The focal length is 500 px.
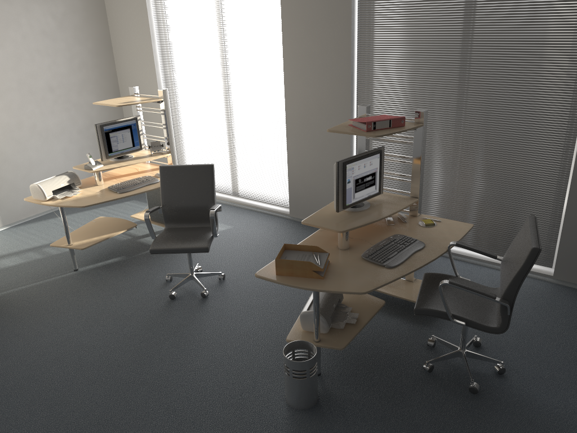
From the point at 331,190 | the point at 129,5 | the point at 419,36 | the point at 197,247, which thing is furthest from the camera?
the point at 129,5

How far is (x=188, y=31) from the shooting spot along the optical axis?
19.8 feet

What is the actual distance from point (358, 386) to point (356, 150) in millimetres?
2597

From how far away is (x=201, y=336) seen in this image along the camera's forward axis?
151 inches

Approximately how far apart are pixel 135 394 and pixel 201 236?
4.58ft

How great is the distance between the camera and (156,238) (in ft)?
13.8

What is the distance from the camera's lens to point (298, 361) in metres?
2.96

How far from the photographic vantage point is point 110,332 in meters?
3.93

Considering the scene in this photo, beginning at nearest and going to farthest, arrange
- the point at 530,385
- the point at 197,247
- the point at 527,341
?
1. the point at 530,385
2. the point at 527,341
3. the point at 197,247

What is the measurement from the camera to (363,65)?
15.6ft

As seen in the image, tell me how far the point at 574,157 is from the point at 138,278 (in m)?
3.93

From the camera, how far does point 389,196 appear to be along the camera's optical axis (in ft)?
12.9

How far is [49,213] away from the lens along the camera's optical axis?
635cm

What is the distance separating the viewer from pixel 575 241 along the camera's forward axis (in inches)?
163

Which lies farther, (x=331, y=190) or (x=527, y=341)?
(x=331, y=190)

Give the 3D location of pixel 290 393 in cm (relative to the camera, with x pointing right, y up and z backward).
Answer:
(1, -109, -308)

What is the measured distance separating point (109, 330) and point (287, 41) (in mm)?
3229

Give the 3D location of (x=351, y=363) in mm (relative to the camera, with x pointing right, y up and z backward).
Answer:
(441, -1022, -3478)

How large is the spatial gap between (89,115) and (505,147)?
510 cm

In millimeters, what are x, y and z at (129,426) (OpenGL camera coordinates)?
(-962, -1273, -3030)

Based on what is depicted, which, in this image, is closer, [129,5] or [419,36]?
[419,36]

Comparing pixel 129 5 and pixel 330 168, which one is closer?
pixel 330 168

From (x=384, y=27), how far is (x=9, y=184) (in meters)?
4.59
